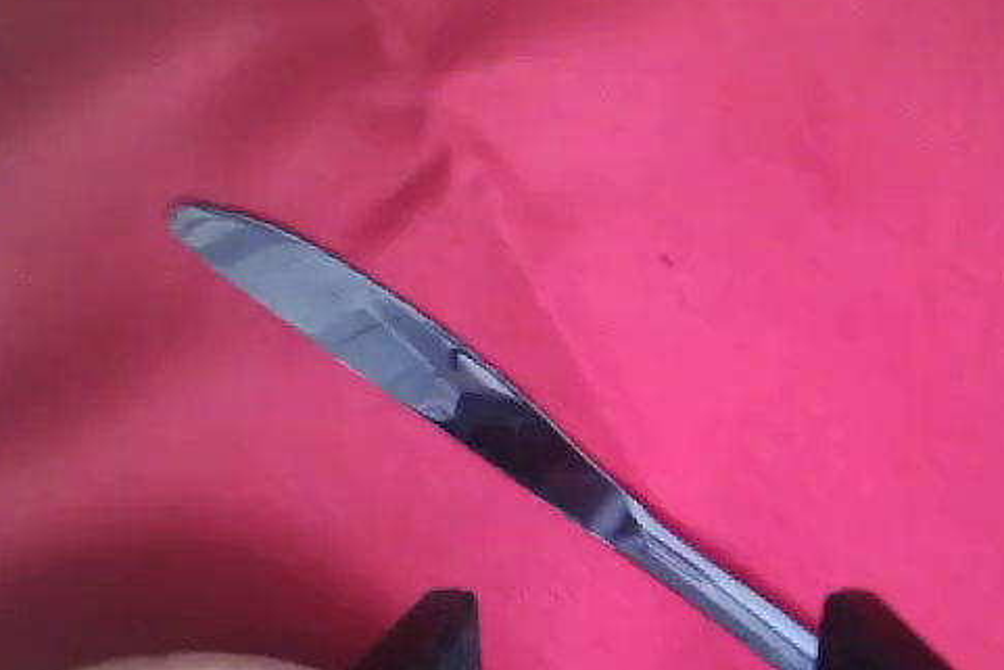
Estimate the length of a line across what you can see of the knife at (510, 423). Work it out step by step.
True size ≈ 1.4 cm
Edge pixels: (486, 458), (527, 400)
Size in the image = √((527 - 486)² + (458 - 400)²) = 71 px
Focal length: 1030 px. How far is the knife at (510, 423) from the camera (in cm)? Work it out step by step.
Distance from the camera = focal length × true size / size in the image = 1030 × 1.4 / 71 = 20.3 cm
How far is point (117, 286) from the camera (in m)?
0.20
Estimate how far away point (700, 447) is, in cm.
21.3
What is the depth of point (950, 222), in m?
0.21
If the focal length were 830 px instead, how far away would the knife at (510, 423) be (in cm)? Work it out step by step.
Distance from the camera = focal length × true size / size in the image = 830 × 1.4 / 71 = 16.4 cm
